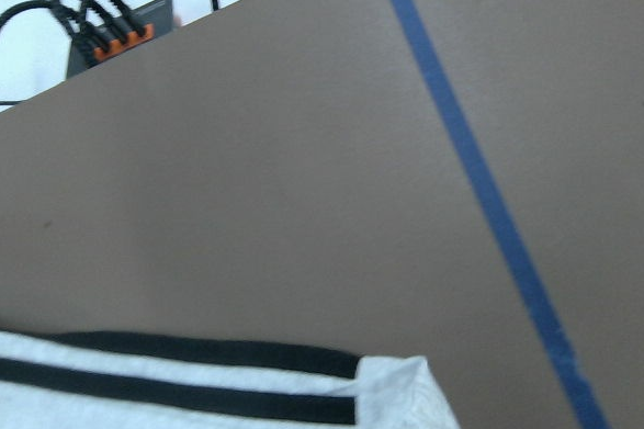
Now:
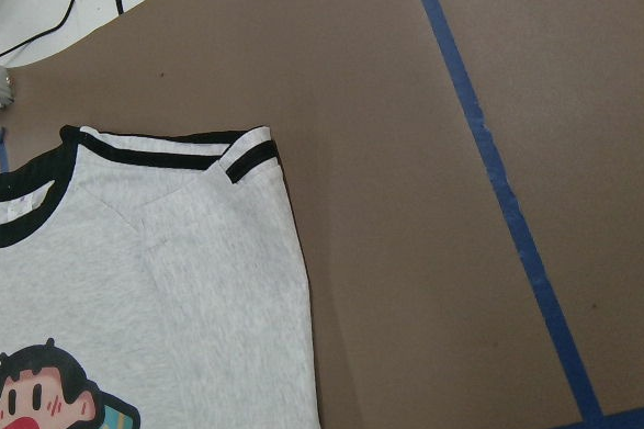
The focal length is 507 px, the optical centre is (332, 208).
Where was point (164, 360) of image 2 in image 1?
out of view
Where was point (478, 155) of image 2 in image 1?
[566, 417]
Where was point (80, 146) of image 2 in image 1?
out of view
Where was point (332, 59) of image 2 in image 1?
[321, 229]
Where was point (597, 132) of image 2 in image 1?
out of view
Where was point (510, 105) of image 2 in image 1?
[610, 338]
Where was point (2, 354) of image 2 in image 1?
out of view
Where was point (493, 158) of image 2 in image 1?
[589, 425]
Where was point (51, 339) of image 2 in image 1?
out of view
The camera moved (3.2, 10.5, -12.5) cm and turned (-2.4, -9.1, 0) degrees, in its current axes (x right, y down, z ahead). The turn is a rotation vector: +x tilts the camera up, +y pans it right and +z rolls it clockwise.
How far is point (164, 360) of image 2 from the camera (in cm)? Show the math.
In image 1: out of view, so can't triangulate
Depth ≈ 35.7 cm
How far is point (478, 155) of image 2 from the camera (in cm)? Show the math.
In image 1: (566, 417)
Lens distortion: small
Without the rotation = (566, 417) rotated by (2.4, 9.1, 0) degrees = (667, 410)
Disparity in y = 410 - 155 = 255 px
Pixels from centre = 410 - 208 = 202 px
Depth = (focal length · move down - pixels from centre · move ahead) / disparity = (507 · 10.5 - 202 · (-12.5)) / 255 = (5323.5 - (-2525)) / 255 = 7848.5 / 255 = 30.8 cm
